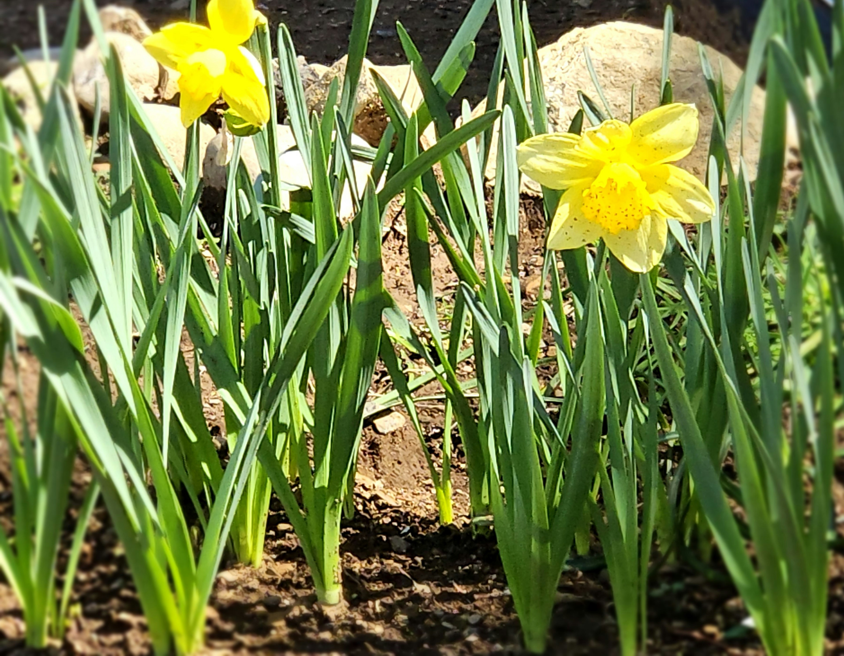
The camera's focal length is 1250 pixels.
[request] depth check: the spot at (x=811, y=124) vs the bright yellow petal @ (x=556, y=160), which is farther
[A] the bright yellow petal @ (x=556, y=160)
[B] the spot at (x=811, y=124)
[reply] A
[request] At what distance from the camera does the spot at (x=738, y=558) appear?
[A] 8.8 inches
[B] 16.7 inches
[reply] B
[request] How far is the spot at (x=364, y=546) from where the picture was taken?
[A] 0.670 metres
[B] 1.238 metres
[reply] A
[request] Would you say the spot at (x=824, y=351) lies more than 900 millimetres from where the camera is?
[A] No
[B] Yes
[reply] A
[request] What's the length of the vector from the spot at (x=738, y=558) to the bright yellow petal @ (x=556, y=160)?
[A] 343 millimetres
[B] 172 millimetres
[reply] B
